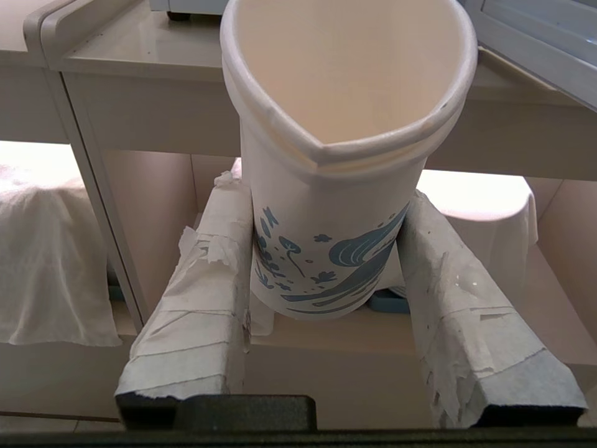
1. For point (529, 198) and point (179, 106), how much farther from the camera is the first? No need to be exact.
10 inches
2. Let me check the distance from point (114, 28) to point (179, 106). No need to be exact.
5 inches
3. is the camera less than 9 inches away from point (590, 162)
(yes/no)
No
